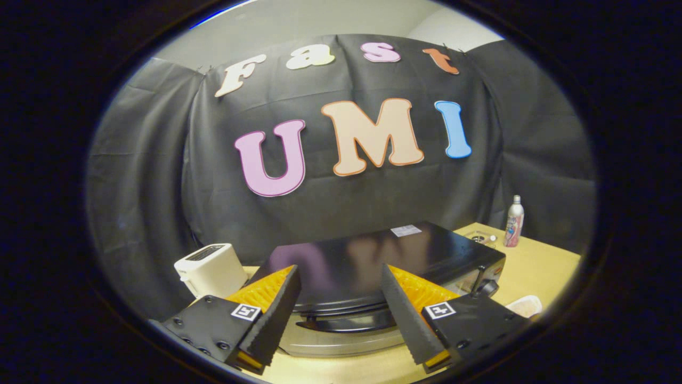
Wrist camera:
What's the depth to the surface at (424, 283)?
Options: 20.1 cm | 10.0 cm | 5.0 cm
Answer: 10.0 cm
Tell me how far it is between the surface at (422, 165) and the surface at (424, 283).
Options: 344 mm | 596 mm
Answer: 596 mm
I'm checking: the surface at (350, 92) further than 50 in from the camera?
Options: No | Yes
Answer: No
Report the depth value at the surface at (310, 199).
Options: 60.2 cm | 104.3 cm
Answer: 60.2 cm
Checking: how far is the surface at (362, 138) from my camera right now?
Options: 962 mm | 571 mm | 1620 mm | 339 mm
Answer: 571 mm
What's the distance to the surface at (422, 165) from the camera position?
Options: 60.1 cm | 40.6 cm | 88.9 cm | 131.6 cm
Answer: 60.1 cm
